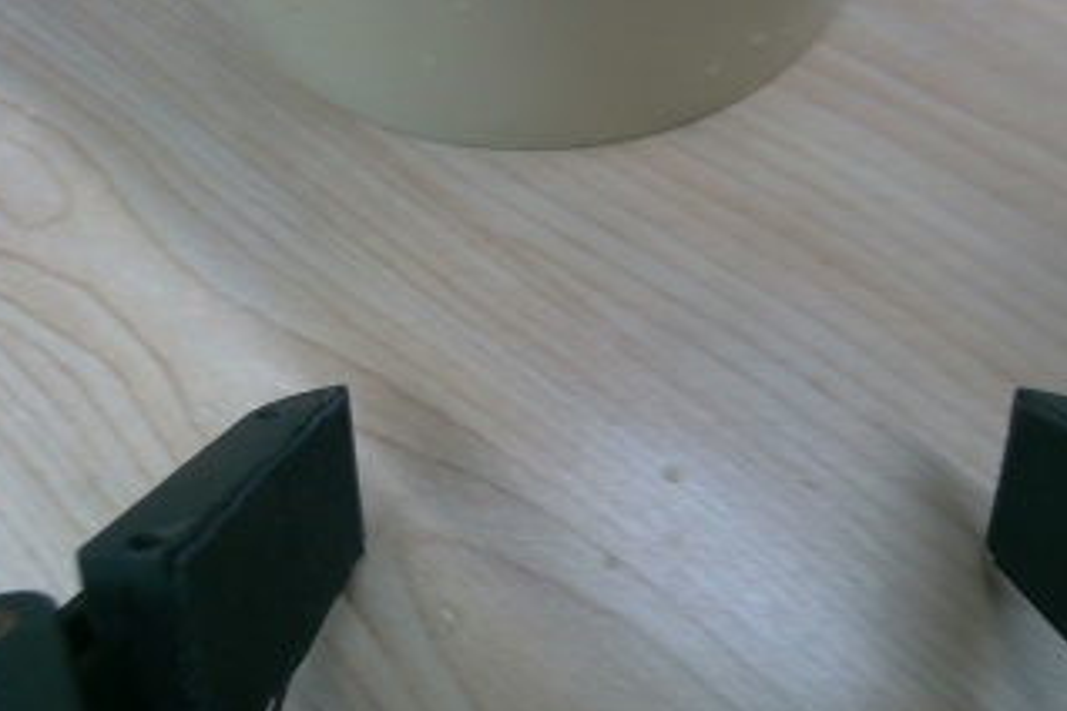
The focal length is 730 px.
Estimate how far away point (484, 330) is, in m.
0.12
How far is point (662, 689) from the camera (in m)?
0.10
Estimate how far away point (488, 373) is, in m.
0.11
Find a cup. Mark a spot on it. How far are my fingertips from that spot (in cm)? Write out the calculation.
Where the fingertips would meet: at (666, 414), depth ~ 11.2 cm
Cup: at (478, 58), depth ~ 11.1 cm
Ahead = object depth - fingertip depth = 11.1 - 11.2 = -0.1 cm
Right of the fingertips ~ -2.9 cm
Down from the fingertips ~ -5.4 cm
Straight-line distance = sqrt(ahead**2 + right**2 + down**2) = sqrt((-0.1)**2 + (-2.9)**2 + (-5.4)**2) = 6.1 cm
